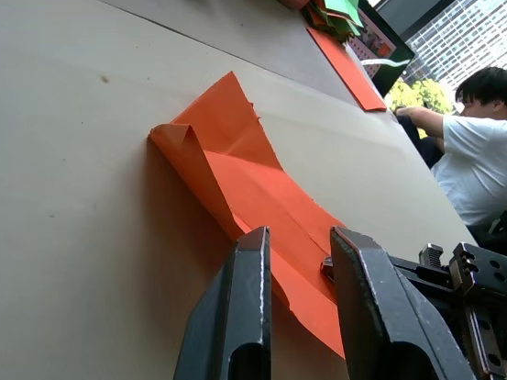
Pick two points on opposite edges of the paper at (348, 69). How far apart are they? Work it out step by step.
Actual span ≈ 14.7 cm
Edge pixels: (322, 32), (376, 109)
Span in the image = √((376 - 322)² + (109 - 32)²) = 94 px
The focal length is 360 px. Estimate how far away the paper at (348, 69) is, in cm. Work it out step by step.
Depth = focal length · actual span / span in the image = 360 · 14.7 / 94 = 56.3 cm
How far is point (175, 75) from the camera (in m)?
0.22
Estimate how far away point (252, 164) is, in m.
0.23
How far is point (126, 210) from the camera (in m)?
0.14
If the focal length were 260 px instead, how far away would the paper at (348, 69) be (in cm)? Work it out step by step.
Depth = focal length · actual span / span in the image = 260 · 14.7 / 94 = 40.7 cm
